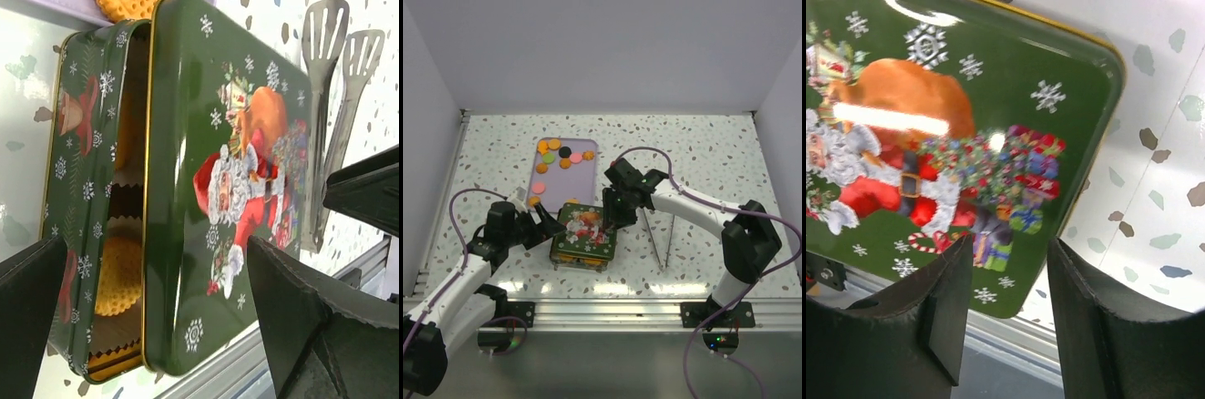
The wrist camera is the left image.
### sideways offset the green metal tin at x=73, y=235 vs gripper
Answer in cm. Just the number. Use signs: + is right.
-3.9

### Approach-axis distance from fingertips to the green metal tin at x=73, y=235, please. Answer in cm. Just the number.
1.2

